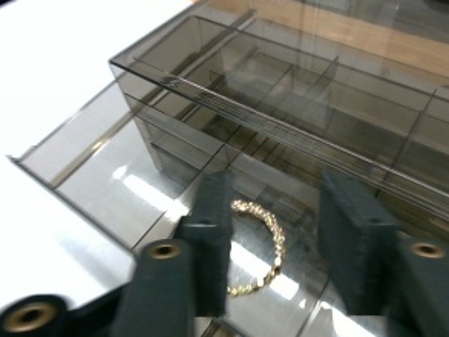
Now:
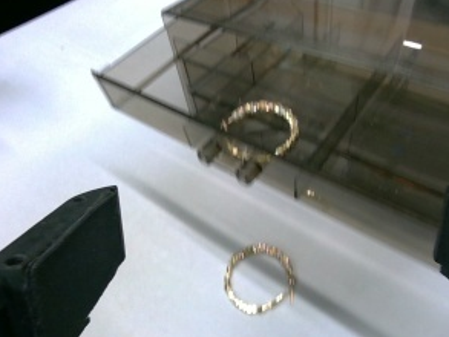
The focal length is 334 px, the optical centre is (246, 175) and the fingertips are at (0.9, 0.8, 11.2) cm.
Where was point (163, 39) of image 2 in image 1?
[113, 93]
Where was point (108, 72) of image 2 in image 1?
[28, 156]
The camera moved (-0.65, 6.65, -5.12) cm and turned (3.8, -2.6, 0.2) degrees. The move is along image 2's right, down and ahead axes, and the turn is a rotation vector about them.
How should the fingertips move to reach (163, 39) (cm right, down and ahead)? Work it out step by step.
In image 1: (113, 93)
Lens distortion: small
Corrected for the turn = (113, 93) rotated by (-3.8, 2.6, -0.2) degrees = (132, 118)
Disparity in y = 118 - 39 = 79 px
Pixels from centre = 118 - 175 = -57 px
Depth = (focal length × move down - pixels from centre × move ahead) / disparity = (334 × 6.65 - (-57) × (-5.12)) / 79 = (2221.1 - 291.84) / 79 = 1929.26 / 79 = 24.4 cm
Right of the camera ≈ -6.2 cm
Down from the camera ≈ -10.1 cm
From the fingertips = (right, down, depth) - fingertips = (-6.2, -10.1, 24.4) - (0.9, 0.8, 11.2) = (-7.1, -10.9, 13.2) cm
Between the fingers? no
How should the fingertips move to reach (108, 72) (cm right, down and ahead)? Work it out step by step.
In image 1: (28, 156)
Lens distortion: small
Corrected for the turn = (28, 156) rotated by (-3.8, 2.6, -0.2) degrees = (49, 179)
Disparity in y = 179 - 72 = 107 px
Pixels from centre = 179 - 175 = 4 px
Depth = (focal length × move down - pixels from centre × move ahead) / disparity = (334 × 6.65 - 4 × (-5.12)) / 107 = (2221.1 - (-20.48)) / 107 = 2241.58 / 107 = 20.9 cm
Right of the camera ≈ -8.8 cm
Down from the camera ≈ -6.5 cm
From the fingertips = (right, down, depth) - fingertips = (-8.8, -6.5, 20.9) - (0.9, 0.8, 11.2) = (-9.7, -7.3, 9.7) cm
Between the fingers? no
